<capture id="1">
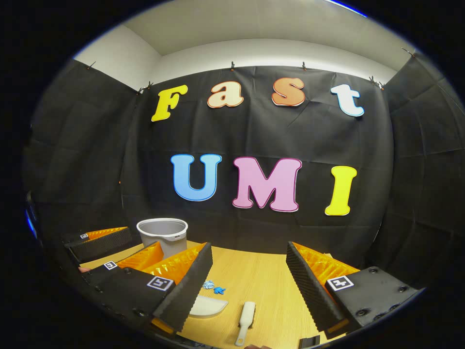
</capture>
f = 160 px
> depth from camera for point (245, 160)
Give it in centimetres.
85.7
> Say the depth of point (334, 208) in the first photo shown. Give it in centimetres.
73.0
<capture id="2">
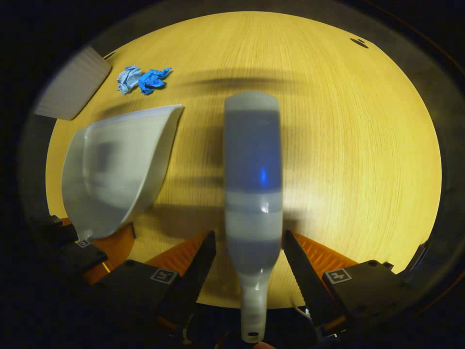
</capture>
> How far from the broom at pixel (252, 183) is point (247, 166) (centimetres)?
1.3
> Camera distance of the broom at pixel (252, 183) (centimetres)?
10.0
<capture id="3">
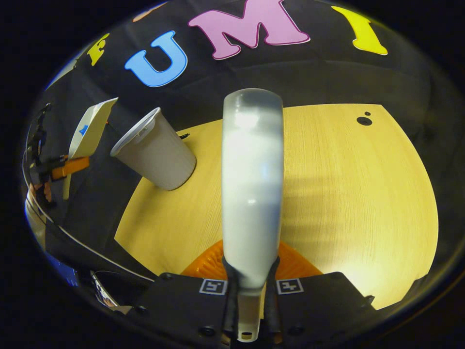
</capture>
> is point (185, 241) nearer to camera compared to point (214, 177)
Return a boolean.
true
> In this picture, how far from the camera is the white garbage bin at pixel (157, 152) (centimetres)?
39.3
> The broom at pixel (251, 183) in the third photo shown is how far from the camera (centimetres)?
8.5
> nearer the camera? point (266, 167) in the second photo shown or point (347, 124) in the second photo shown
point (266, 167) in the second photo shown
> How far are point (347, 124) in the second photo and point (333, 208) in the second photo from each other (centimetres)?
10.2
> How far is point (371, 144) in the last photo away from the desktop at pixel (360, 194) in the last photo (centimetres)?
18.3
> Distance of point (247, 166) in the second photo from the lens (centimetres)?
10.1
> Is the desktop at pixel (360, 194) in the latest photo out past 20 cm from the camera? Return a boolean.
true
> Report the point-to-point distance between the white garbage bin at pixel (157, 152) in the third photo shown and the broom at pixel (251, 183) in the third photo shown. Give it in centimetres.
38.6
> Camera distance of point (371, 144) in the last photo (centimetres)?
28.3
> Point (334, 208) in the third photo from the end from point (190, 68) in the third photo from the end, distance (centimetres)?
179.0
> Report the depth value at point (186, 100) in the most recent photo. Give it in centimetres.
59.1
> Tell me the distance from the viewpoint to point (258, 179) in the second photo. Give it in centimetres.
10.0
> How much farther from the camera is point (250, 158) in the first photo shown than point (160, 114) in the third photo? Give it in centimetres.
46.9
